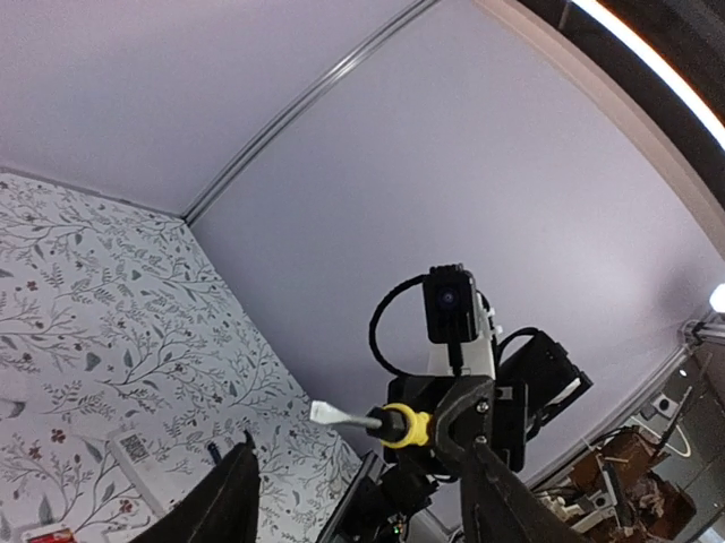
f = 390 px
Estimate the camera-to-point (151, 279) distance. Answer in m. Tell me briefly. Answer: Point (151, 279) sits 0.605 m from the camera.
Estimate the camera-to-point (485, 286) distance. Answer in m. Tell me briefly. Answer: From the lens, point (485, 286) is about 0.772 m away.
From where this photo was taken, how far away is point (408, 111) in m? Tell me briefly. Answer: From the viewpoint of this photo, point (408, 111) is 0.842 m away.
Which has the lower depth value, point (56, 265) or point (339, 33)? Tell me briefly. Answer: Of the two, point (56, 265) and point (339, 33), the one nearest the camera is point (56, 265).
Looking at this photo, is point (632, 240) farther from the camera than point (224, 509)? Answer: Yep
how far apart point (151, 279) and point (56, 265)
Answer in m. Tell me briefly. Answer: Between point (151, 279) and point (56, 265), the distance is 0.195 m.
